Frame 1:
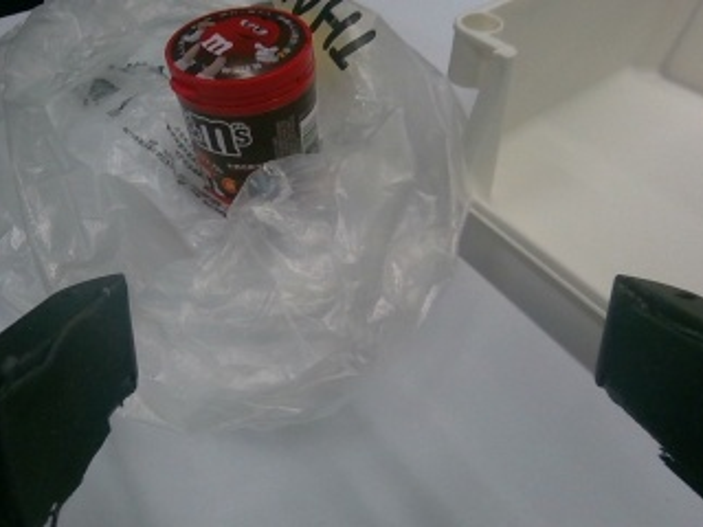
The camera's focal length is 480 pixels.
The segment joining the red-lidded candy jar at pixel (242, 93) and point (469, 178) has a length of 4.0in.
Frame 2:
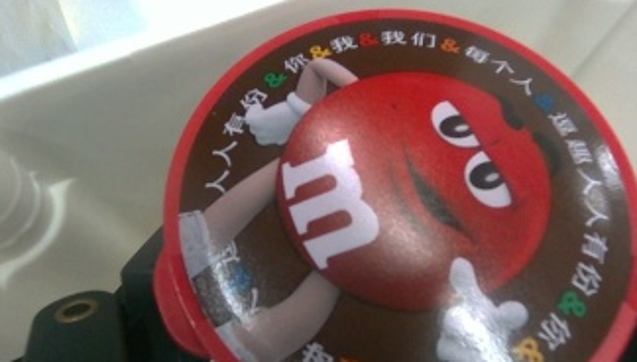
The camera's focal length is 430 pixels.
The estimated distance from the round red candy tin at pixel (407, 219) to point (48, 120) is 2.7in.
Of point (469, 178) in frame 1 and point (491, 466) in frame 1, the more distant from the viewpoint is point (469, 178) in frame 1.
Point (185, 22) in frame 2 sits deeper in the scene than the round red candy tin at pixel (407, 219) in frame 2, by 1.2in.
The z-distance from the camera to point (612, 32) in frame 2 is 5.2in.
